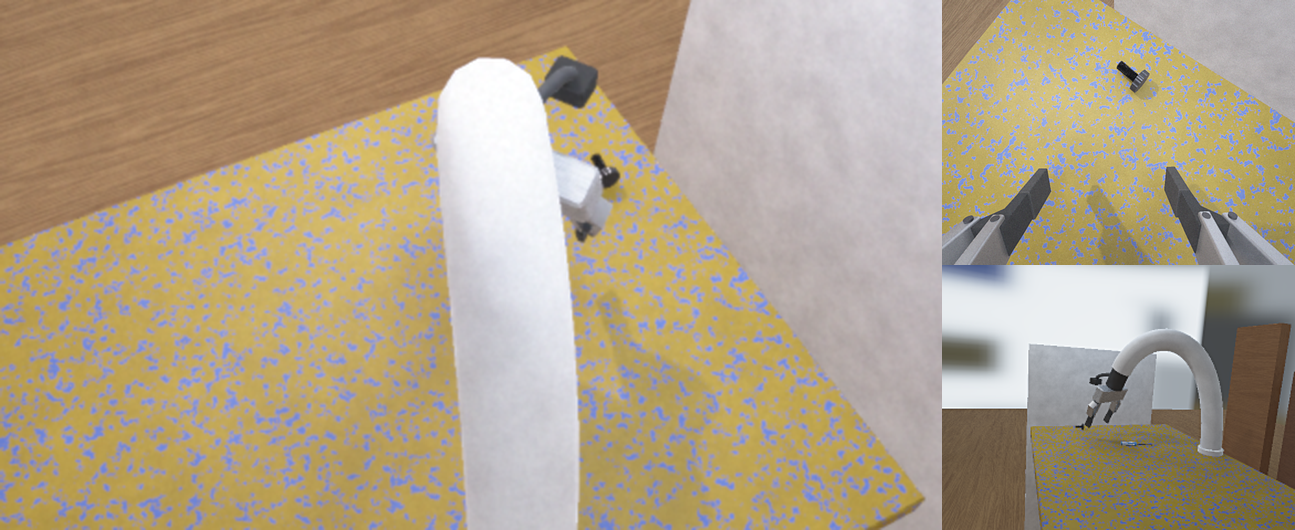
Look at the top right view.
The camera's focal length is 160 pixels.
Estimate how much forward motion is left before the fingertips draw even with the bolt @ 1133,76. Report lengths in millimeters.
about 81 millimeters
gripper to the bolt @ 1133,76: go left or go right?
right
